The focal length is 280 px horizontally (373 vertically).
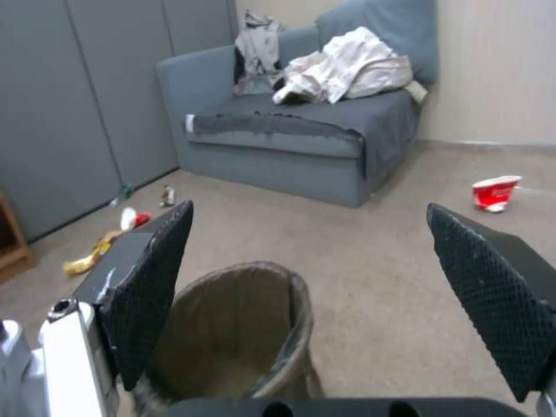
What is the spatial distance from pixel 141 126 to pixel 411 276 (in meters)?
1.67

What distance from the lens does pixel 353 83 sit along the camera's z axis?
4.186 ft

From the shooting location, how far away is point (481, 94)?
4.521ft

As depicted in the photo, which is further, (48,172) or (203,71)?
(203,71)

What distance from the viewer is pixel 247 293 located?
1.735 ft

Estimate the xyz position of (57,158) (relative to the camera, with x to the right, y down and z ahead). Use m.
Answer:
(-1.183, -0.226, 1.499)

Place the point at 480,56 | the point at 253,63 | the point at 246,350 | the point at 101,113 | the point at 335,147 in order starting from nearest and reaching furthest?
the point at 246,350
the point at 335,147
the point at 480,56
the point at 101,113
the point at 253,63

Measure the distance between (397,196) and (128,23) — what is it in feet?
5.36

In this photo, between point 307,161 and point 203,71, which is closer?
point 307,161

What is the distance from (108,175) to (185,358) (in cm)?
150.9

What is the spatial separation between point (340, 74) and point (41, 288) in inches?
56.19

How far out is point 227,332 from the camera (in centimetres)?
54.6

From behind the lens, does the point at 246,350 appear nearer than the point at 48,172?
Yes

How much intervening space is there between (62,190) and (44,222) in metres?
0.15

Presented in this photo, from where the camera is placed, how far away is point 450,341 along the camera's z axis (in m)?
0.64

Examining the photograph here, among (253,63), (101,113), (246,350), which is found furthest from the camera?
(253,63)

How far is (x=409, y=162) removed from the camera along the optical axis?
1.43 meters

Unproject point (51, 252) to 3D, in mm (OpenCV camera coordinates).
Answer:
(-1090, 136, 1348)

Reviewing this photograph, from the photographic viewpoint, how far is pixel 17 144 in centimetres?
137.9

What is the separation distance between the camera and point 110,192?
1.72 metres

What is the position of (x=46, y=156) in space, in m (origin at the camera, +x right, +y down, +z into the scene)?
(-1.214, -0.231, 1.467)

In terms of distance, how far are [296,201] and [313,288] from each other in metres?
0.50

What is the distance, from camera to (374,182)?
1.21 meters
